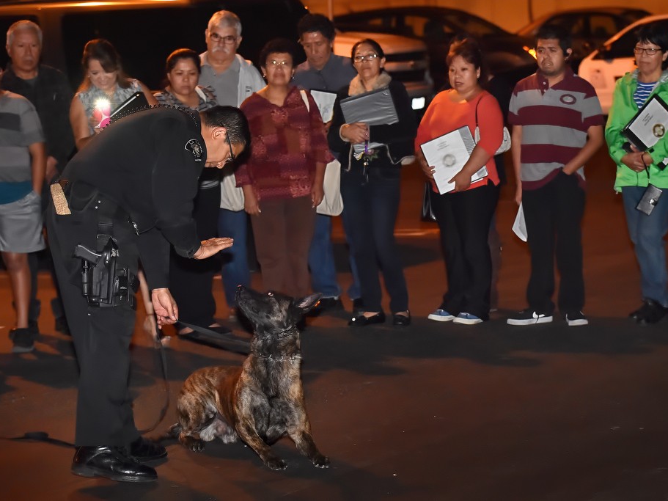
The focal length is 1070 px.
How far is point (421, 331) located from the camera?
303 inches

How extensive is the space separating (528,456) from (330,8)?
1388cm

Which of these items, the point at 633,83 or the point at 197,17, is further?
the point at 197,17

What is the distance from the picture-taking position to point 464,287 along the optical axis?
26.0ft

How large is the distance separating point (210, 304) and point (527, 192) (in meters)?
2.44

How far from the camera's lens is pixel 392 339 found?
754 cm

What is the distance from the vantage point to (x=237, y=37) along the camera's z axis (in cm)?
804

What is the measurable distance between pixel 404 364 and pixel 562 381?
1.04 m

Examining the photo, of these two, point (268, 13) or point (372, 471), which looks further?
point (268, 13)

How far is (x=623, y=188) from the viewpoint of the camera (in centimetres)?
773

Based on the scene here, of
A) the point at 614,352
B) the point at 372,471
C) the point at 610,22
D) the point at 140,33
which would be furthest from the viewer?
the point at 610,22

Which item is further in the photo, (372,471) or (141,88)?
(141,88)

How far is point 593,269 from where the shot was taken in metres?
9.26

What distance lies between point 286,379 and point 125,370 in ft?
2.56

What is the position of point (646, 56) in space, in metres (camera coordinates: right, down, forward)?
(2.15, -1.34, 7.39)

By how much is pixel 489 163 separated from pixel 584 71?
11.1m

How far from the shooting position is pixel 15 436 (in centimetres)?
595

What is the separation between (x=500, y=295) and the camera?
8.61 meters

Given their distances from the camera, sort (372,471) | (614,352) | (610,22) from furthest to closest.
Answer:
(610,22) > (614,352) > (372,471)

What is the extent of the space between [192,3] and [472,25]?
33.4 ft

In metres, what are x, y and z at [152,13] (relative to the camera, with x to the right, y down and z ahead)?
(-1.63, -2.13, 9.65)

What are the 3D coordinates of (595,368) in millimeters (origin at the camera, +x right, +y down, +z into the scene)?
(1629, 735, 6668)

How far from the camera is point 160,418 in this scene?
615 cm
